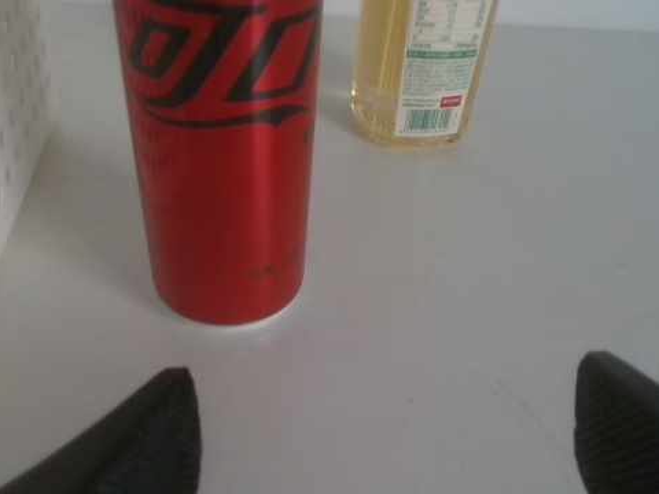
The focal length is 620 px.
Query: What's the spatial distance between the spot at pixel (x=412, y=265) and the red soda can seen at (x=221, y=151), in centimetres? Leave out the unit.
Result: 12
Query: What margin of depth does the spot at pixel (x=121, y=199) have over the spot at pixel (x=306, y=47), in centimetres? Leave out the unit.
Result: 11
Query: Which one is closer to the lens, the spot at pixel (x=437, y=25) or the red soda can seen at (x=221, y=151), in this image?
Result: red soda can seen at (x=221, y=151)
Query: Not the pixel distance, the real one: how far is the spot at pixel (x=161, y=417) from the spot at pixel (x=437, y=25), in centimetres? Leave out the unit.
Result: 25
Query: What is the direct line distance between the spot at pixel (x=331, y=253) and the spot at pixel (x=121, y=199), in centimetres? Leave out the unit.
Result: 10
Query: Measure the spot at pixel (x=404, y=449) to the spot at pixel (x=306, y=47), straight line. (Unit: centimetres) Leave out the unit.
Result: 13
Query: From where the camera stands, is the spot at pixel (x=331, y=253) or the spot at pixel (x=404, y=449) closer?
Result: spot at pixel (x=404, y=449)
